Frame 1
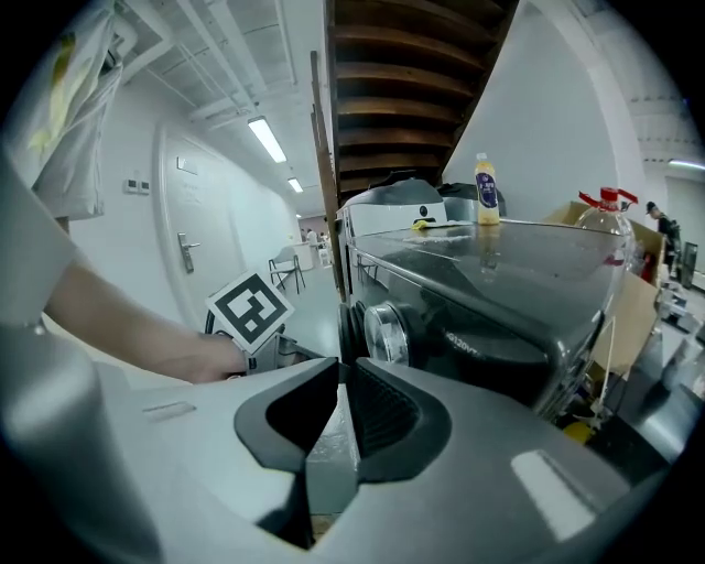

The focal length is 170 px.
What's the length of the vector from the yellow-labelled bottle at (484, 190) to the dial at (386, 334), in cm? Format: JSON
{"estimate_cm": 52.5}

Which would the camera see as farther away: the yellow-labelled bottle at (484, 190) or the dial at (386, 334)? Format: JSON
{"estimate": "yellow-labelled bottle"}

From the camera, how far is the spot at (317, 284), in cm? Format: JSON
{"estimate_cm": 281.8}

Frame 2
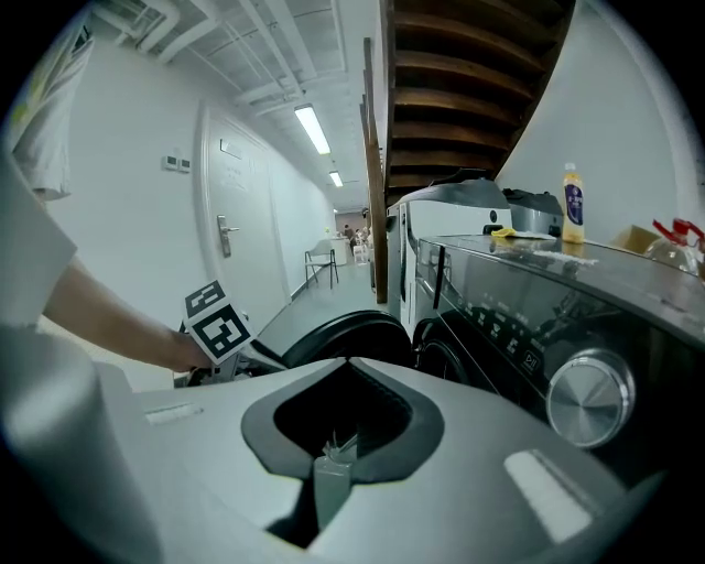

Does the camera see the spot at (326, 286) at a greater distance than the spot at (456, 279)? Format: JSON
{"estimate": true}

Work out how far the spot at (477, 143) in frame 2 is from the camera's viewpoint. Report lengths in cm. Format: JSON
{"estimate_cm": 94.5}

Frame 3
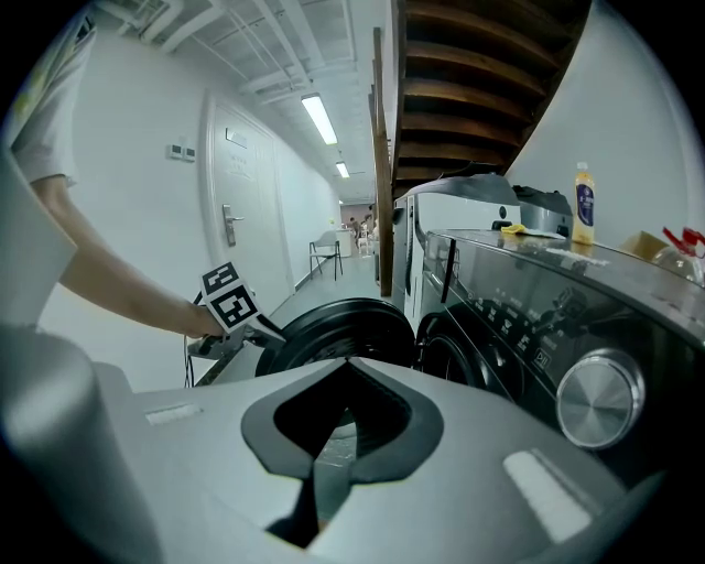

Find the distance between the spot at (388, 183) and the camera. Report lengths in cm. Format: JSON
{"estimate_cm": 148.3}

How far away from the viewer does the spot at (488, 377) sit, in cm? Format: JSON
{"estimate_cm": 15.4}

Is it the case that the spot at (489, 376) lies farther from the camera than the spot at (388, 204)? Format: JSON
{"estimate": false}

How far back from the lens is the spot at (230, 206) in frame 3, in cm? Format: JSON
{"estimate_cm": 113.1}

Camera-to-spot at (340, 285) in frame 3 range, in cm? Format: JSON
{"estimate_cm": 235.0}

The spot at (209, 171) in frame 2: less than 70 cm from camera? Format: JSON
{"estimate": false}

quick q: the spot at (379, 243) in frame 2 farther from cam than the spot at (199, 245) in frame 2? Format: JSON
{"estimate": true}

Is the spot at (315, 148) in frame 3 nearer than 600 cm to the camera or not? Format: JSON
{"estimate": true}

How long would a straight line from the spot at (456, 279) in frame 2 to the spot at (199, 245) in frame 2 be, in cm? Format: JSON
{"estimate_cm": 141.8}

